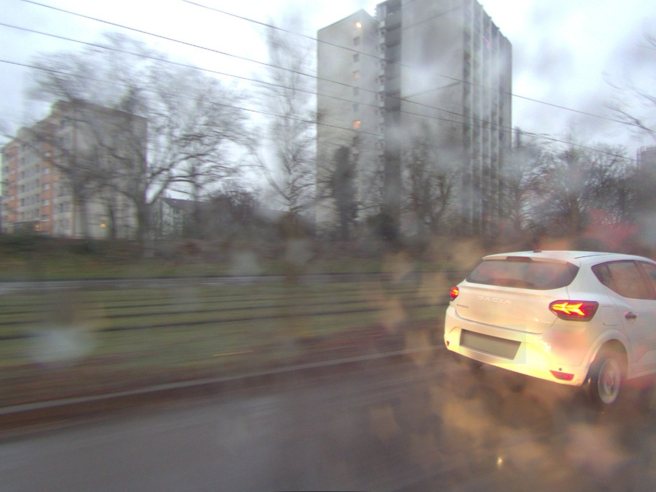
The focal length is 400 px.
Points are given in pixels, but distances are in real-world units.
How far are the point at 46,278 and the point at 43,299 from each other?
371 inches

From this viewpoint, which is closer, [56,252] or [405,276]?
[405,276]

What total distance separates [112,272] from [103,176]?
6188 mm

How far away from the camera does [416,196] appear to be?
1370 inches

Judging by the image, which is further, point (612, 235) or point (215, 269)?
point (612, 235)

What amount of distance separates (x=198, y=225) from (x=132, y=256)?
6457 mm

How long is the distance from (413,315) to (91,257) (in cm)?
2265

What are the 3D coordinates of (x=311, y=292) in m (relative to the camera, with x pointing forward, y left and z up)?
(12.50, 0.52, -1.40)

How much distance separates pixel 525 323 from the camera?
3400 mm

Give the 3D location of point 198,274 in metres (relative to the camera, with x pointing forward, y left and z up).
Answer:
(21.64, 6.99, -1.45)

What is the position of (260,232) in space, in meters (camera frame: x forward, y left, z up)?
(31.56, 5.30, 1.05)

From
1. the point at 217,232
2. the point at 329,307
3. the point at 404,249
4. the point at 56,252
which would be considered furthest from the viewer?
the point at 404,249

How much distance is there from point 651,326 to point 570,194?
24938 millimetres

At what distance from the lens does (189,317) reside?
304 inches

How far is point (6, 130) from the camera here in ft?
68.6

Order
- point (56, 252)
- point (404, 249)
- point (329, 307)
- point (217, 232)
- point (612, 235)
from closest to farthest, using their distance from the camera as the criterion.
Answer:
point (329, 307) → point (56, 252) → point (217, 232) → point (404, 249) → point (612, 235)

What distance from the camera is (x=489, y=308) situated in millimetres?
3563

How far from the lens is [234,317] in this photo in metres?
7.91

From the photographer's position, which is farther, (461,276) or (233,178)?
(233,178)

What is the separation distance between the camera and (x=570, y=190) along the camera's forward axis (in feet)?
84.0

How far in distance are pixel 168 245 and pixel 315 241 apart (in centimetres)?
1064

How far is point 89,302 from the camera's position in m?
9.63

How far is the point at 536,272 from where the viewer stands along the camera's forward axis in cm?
365
